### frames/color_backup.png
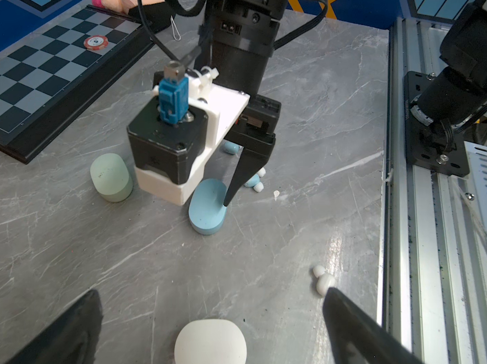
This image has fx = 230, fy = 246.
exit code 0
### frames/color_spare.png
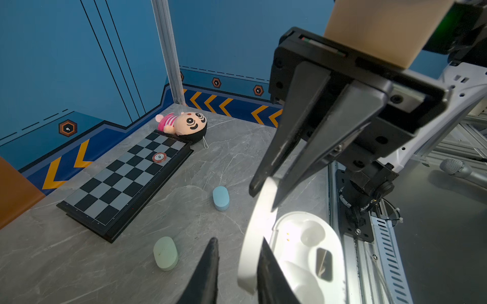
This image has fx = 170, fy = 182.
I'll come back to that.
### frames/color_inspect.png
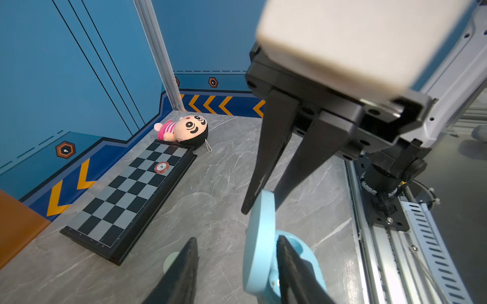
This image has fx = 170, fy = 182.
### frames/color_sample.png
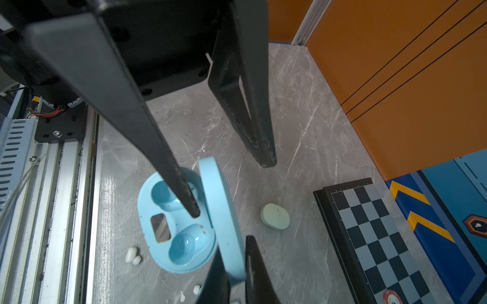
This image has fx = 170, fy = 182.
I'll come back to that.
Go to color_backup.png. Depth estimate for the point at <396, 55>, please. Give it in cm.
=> 48.2 cm
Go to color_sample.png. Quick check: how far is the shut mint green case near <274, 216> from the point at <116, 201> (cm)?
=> 29.7 cm
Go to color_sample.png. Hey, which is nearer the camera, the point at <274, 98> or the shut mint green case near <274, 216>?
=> The shut mint green case near <274, 216>
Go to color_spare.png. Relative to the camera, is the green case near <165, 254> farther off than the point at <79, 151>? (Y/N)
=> N
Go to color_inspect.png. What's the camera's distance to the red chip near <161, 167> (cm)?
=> 48.1 cm
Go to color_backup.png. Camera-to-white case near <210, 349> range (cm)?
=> 19.0 cm
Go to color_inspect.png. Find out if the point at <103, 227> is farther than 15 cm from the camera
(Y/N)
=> Y
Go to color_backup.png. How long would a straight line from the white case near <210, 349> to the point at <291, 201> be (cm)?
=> 17.1 cm
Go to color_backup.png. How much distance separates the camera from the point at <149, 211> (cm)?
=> 26.4 cm
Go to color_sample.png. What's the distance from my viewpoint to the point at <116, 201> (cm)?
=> 30.7 cm
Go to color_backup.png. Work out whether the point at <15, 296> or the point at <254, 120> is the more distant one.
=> The point at <15, 296>
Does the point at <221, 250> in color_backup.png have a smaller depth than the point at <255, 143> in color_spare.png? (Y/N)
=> Y
